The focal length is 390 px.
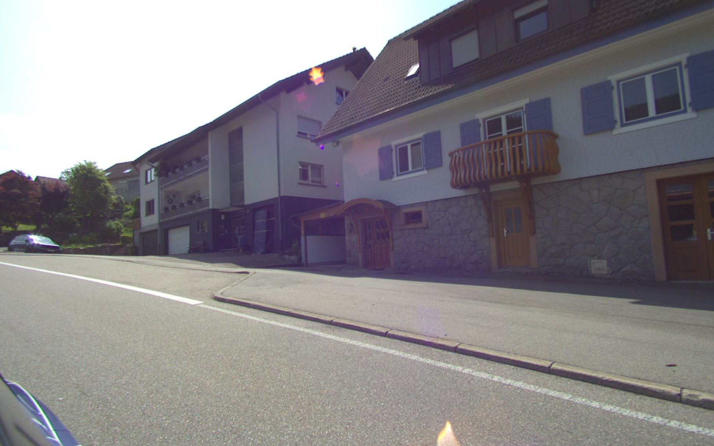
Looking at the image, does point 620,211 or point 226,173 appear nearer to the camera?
point 620,211

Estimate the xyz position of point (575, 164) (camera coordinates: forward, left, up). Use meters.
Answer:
(10.33, -5.78, 1.51)

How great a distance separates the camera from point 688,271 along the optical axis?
895 cm

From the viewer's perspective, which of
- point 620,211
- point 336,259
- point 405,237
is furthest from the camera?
point 336,259

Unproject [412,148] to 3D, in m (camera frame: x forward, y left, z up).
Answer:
(14.22, -2.05, 2.66)

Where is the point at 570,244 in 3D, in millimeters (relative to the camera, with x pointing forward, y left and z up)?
(10392, -5644, -544)

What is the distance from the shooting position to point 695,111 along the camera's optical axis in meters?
8.73

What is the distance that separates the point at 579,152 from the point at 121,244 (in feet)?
143

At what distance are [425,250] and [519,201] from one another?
138 inches

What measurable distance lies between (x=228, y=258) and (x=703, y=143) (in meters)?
20.5

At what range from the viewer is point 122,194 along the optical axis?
187ft

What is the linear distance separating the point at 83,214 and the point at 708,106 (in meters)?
52.8

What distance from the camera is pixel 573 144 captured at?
10.4 metres

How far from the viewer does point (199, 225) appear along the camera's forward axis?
2670 cm

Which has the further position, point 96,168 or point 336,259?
point 96,168

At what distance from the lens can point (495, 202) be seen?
12.0m

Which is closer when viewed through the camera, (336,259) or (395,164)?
(395,164)

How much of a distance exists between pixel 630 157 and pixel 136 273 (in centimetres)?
1571

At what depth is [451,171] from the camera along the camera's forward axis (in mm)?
11979

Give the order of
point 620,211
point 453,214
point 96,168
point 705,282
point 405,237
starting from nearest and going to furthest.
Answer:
point 705,282, point 620,211, point 453,214, point 405,237, point 96,168

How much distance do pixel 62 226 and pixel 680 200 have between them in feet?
158

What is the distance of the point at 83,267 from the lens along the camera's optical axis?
1635 cm

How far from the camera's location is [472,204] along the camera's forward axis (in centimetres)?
1235
